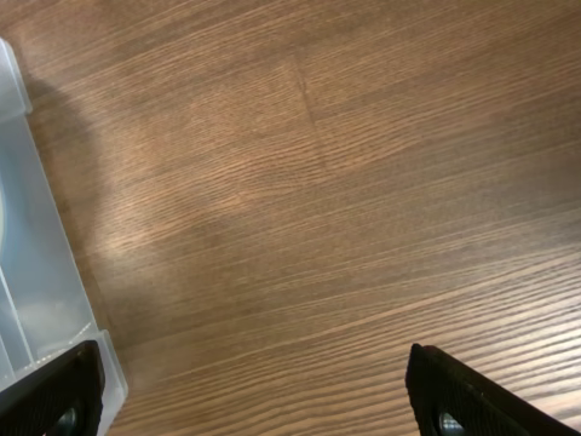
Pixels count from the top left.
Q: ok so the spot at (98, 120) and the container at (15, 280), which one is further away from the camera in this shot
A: The spot at (98, 120)
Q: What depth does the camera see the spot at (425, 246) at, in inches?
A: 12.6 in
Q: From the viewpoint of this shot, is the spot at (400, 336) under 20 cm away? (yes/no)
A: No
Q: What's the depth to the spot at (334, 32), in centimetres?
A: 31.1 cm
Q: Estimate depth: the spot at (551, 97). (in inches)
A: 12.1 in
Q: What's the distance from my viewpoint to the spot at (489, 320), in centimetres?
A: 32.3 cm
